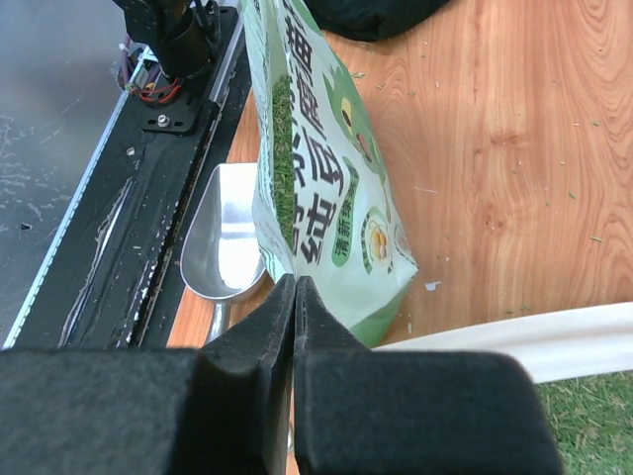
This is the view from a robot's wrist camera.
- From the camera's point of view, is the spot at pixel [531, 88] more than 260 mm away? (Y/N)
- Y.
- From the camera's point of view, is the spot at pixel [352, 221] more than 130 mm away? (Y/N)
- Y.
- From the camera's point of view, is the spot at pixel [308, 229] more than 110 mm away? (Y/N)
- Y.
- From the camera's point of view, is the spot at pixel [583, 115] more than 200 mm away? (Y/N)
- Y.
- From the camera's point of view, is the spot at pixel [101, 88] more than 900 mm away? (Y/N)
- N.
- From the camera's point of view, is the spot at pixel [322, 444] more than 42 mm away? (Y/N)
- N.
